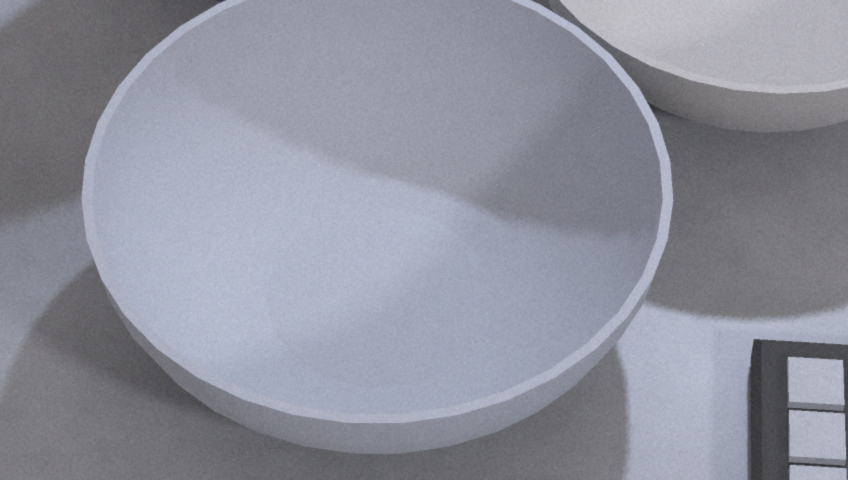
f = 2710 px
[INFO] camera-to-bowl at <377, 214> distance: 84.3 cm.
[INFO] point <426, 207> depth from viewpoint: 84.4 cm.
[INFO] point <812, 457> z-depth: 77.2 cm.
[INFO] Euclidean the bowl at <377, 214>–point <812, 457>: 16.0 cm.
